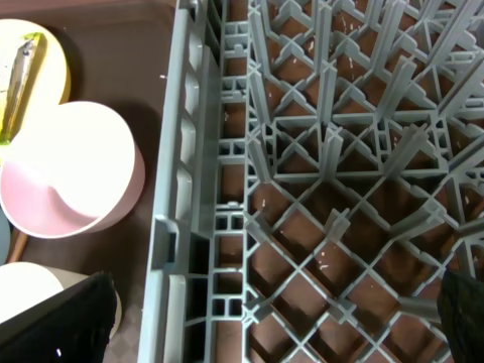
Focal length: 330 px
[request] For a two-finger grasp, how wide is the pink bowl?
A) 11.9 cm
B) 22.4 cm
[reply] A)
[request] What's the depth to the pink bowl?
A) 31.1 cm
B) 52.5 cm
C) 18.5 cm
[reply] A)
